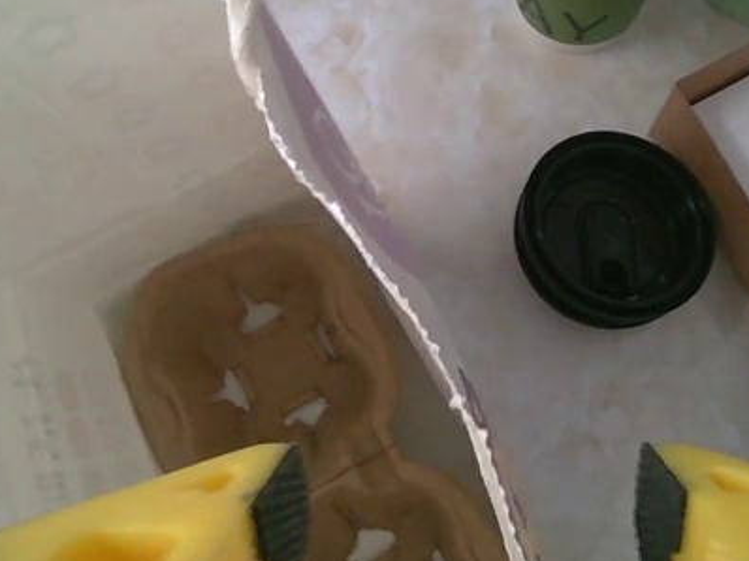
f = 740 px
Which side of the image is free of the brown cup carrier, right or left? right
Printed on a clear overhead transparency and flipped over, which side of the black lid would the brown cup carrier show up on, right or left? right
If the robot kept only the left half of the image, would the black lid still be visible? no
